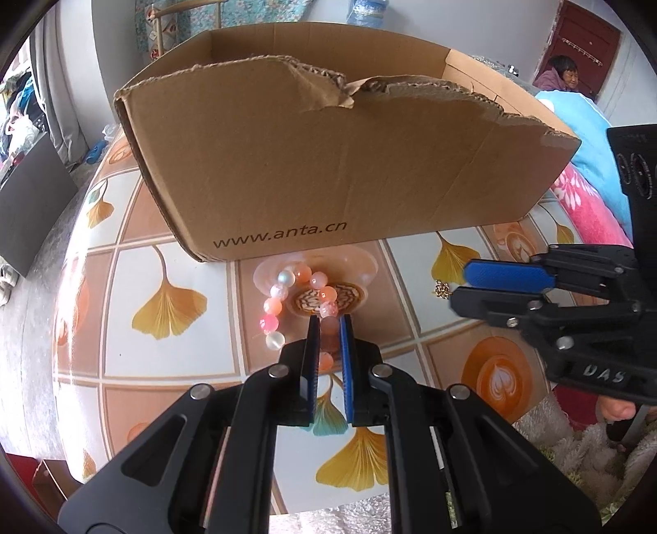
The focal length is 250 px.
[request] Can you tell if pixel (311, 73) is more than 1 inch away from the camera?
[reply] yes
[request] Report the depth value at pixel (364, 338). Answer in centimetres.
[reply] ~13.3 centimetres
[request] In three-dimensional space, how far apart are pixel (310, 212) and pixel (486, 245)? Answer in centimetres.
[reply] ~15.2 centimetres
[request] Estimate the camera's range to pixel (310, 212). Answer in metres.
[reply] ~0.129 metres
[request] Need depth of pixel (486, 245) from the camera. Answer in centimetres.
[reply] ~18.3 centimetres
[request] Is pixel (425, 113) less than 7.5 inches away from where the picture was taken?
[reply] yes
